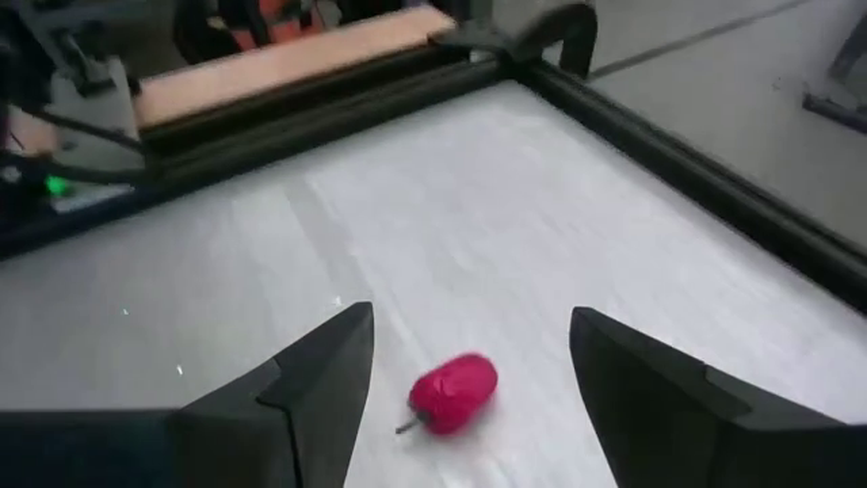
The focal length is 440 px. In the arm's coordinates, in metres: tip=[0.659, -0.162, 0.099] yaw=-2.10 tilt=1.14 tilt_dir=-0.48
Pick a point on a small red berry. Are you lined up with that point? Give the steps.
Small red berry: at (454, 393)
Going straight down, the gripper lands at: (487, 455)
Offset right in the picture ≈ -0.011 m
Offset up in the picture ≈ 0.017 m
Picture right, in the arm's axes = (cos(yaw), sin(yaw)) = (cos(-2.10), sin(-2.10)) = (-0.505, -0.863)
Picture up, in the arm's axes = (-sin(yaw), cos(yaw)) = (0.863, -0.505)
Move = offset right * picture right + offset up * picture up = -0.011 * (-0.505, -0.863) + 0.017 * (0.863, -0.505) = (0.020, 0.001) m
Target = tip + move = (0.659, -0.162) + (0.020, 0.001) = (0.679, -0.161) m
Distance to move = sqrt(0.020^2 + 0.001^2) = 0.02002 m
Lined up (within 0.02 m)? 0.02002 >= 0.02, so no
